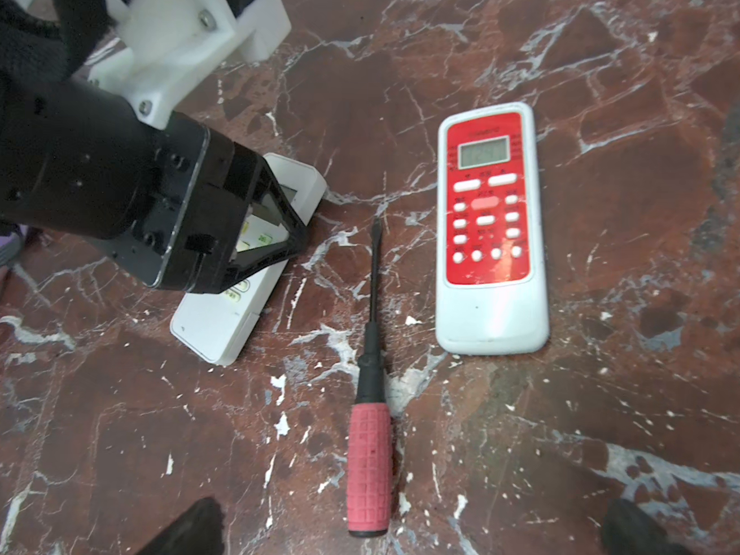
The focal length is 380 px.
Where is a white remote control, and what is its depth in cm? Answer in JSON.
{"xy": [491, 270], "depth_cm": 19.0}
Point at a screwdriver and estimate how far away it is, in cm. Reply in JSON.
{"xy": [371, 420], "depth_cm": 18.7}
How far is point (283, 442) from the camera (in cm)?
21.9
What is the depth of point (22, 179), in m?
0.13
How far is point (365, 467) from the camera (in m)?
0.18
